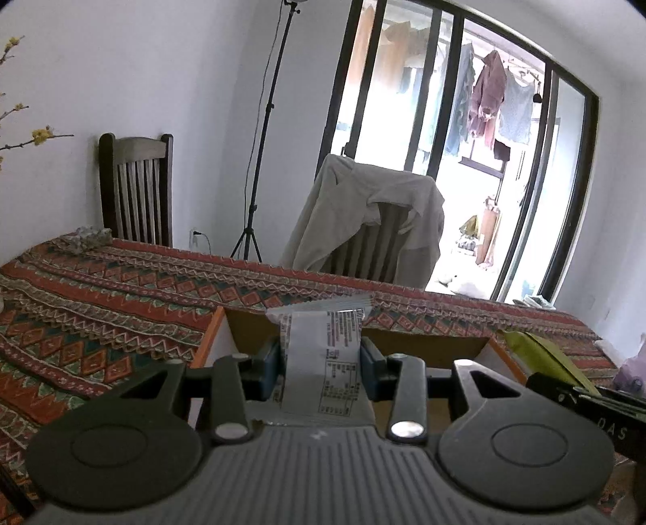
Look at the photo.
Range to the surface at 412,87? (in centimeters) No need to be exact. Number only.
192
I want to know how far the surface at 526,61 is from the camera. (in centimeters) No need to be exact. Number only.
185
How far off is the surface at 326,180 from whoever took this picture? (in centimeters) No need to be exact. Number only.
108
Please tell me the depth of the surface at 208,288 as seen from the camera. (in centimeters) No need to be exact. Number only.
46
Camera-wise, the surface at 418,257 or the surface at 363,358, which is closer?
surface at 363,358
